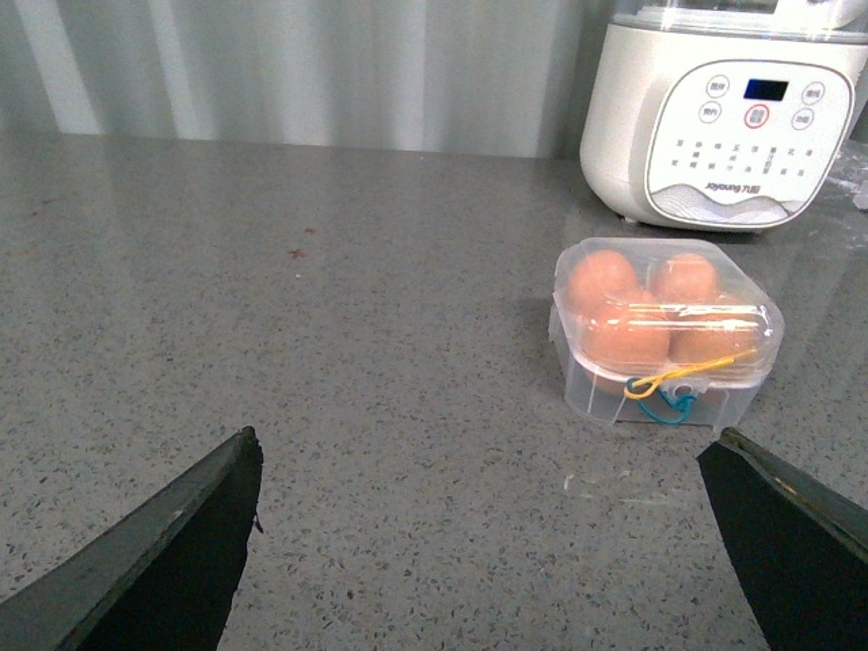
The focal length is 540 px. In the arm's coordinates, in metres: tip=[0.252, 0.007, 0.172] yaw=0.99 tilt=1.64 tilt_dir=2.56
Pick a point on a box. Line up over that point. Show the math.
Box: at (665, 312)
Where the gripper would land: below the picture
Error right in the picture ~ 0.103 m
Error up in the picture ~ 0.151 m
Picture right, in the arm's axes = (cos(yaw), sin(yaw)) = (cos(0.99), sin(0.99)) = (0.549, 0.836)
Picture up, in the arm's axes = (-sin(yaw), cos(yaw)) = (-0.836, 0.549)
Move = error right * picture right + error up * picture up = 0.103 * (0.549, 0.836) + 0.151 * (-0.836, 0.549) = (-0.070, 0.169) m
Target = tip + move = (0.252, 0.007) + (-0.070, 0.169) = (0.182, 0.176) m
Length of the move = sqrt((-0.070)**2 + 0.169**2) = 0.183 m
Lined up to begin with (within 0.02 m)? 0.183 >= 0.02, so no
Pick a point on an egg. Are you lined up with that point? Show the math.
Egg: at (604, 277)
Where the gripper would land: below the picture
Error right in the picture ~ 0.083 m
Error up in the picture ~ 0.184 m
Picture right, in the arm's axes = (cos(yaw), sin(yaw)) = (cos(0.99), sin(0.99)) = (0.549, 0.836)
Picture up, in the arm's axes = (-sin(yaw), cos(yaw)) = (-0.836, 0.549)
Move = error right * picture right + error up * picture up = 0.083 * (0.549, 0.836) + 0.184 * (-0.836, 0.549) = (-0.108, 0.170) m
Target = tip + move = (0.252, 0.007) + (-0.108, 0.170) = (0.144, 0.177) m
Length of the move = sqrt((-0.108)**2 + 0.170**2) = 0.201 m
Lined up (within 0.02 m)? 0.201 >= 0.02, so no
